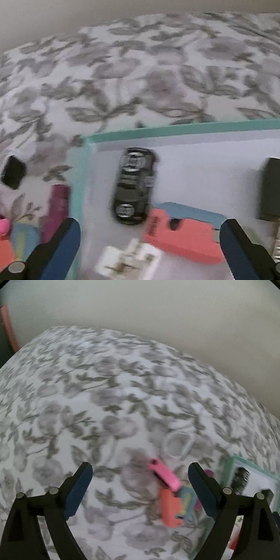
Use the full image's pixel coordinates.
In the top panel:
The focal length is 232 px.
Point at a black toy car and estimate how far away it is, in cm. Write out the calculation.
Position in the image: (134, 186)
Edges: (128, 225), (139, 147)
Apparent size = √((139 - 128)² + (225 - 147)²) = 79 px
Physical size ≈ 7.0 cm
Distance from the camera = focal length × physical size / apparent size = 232 × 7.0 / 79 = 20.6 cm
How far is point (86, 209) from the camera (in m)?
0.21
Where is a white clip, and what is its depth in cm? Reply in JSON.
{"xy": [129, 263], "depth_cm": 15.2}
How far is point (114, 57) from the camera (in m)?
0.33
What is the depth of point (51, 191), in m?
0.24
